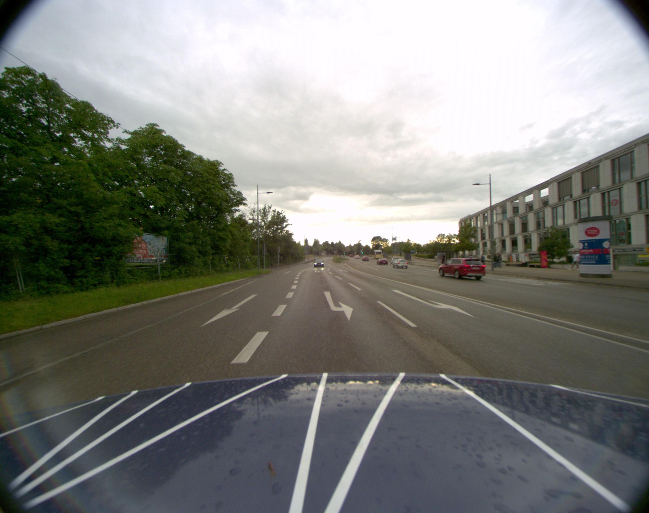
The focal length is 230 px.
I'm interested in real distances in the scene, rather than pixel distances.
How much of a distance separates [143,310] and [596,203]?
5098 cm

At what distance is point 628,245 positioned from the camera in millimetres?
27708

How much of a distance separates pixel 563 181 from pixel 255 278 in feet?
165

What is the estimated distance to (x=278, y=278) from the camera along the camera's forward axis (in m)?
19.8

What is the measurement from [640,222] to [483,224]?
3771cm

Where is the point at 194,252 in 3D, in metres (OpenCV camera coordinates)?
(-10.82, -0.52, 18.83)

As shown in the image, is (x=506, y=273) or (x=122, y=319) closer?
(x=122, y=319)

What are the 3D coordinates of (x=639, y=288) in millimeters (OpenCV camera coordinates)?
(15384, 1452, 11178)

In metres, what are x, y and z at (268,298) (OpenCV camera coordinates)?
(-2.47, 1.72, 9.86)

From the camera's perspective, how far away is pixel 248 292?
12037 millimetres

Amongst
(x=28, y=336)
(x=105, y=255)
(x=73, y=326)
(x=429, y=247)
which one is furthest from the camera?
(x=429, y=247)

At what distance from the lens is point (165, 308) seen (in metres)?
8.58

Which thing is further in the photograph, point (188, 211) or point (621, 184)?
point (621, 184)

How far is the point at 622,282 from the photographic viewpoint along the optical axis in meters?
13.3

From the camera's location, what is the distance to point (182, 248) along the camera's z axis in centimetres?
1811

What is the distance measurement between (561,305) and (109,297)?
16416mm

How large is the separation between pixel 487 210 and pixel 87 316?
2969 inches

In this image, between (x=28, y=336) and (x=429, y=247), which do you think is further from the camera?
(x=429, y=247)

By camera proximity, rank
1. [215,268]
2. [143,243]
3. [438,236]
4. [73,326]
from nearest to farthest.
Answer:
[73,326]
[143,243]
[215,268]
[438,236]

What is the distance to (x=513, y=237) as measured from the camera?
55.3 metres

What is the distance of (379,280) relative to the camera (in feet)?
52.2

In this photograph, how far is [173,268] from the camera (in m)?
17.9

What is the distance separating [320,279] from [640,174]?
3951cm
